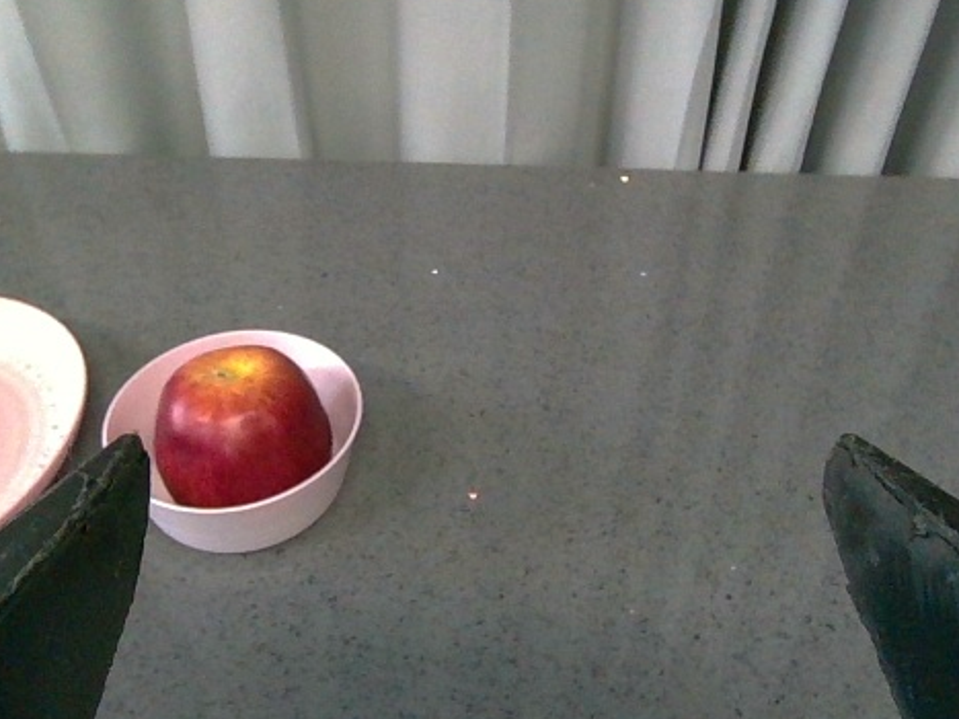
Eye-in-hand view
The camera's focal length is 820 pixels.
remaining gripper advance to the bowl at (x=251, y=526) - 17.3 cm.
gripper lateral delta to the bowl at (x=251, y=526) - 8.1 cm to the left.
